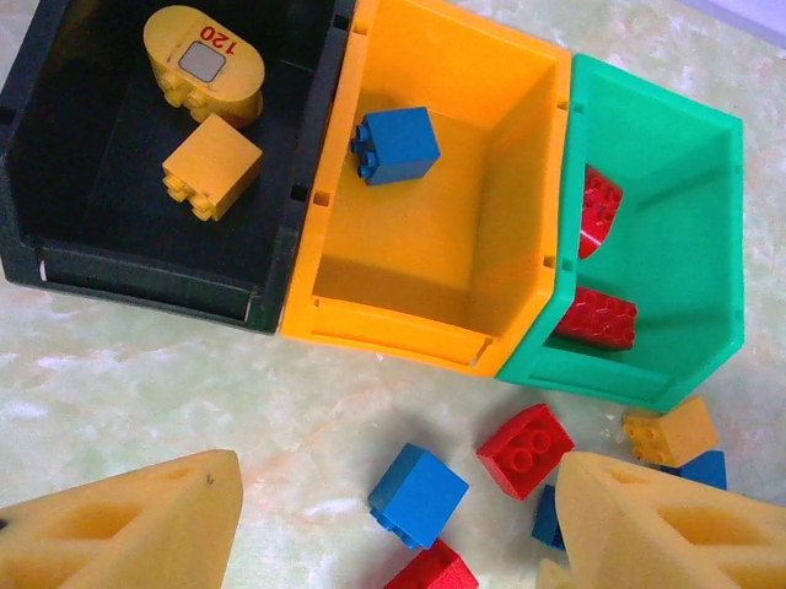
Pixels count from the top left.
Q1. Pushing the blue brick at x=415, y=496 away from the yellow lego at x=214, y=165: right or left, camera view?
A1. right

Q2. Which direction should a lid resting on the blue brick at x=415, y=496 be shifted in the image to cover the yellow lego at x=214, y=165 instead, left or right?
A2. left

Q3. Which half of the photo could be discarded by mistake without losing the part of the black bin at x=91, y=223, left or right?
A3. right

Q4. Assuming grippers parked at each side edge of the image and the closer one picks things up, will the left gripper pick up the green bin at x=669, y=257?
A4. no

